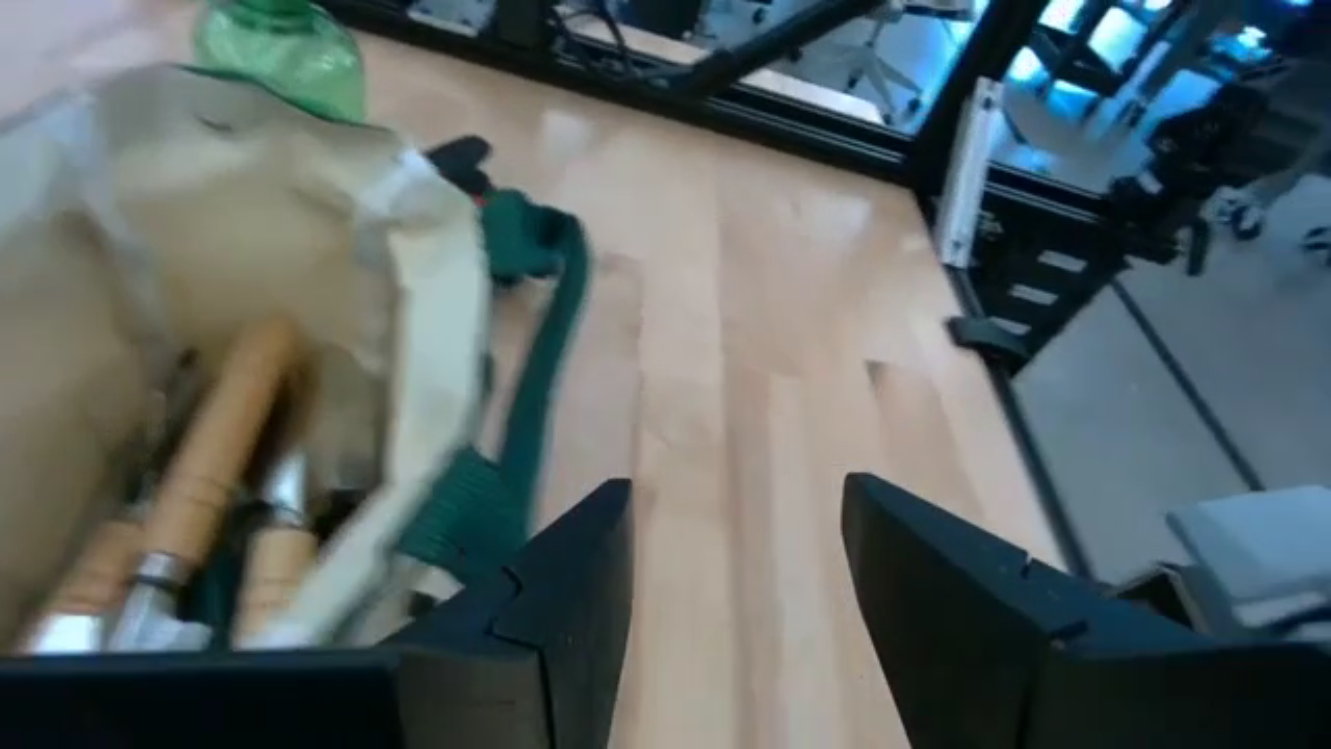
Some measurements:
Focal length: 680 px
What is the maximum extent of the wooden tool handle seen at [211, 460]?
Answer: 8.0 cm
